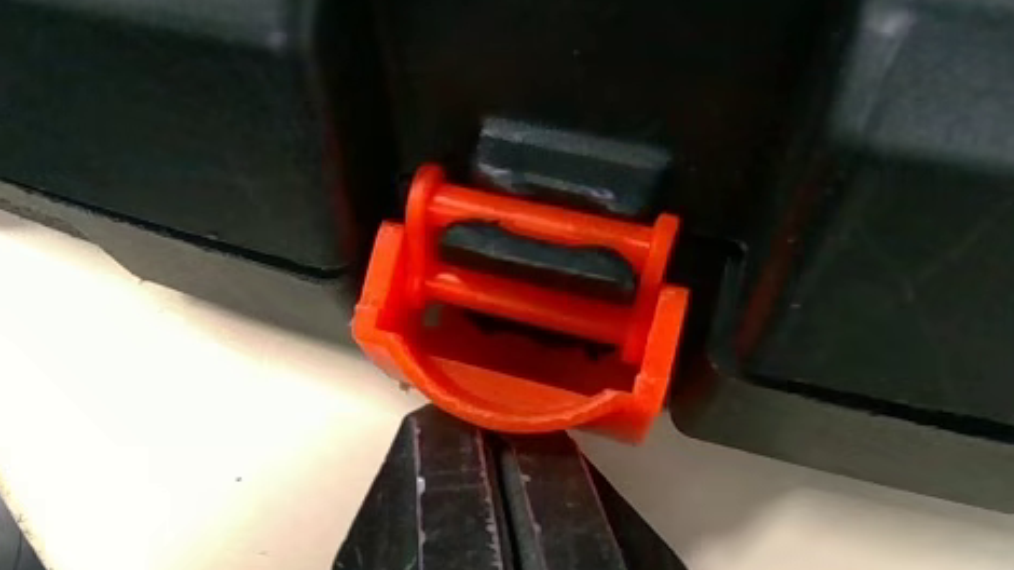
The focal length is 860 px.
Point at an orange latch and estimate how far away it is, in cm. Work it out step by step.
Pixel: (516, 301)
Edges: (365, 277), (678, 342)
Size in pixels = √((678 - 365)² + (342 - 277)²) = 320 px
True size ≈ 2.7 cm
Depth = focal length × true size / size in pixels = 860 × 2.7 / 320 = 7.3 cm
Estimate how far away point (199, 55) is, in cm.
5.6
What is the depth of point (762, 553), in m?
0.10
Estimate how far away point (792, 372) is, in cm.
6.7
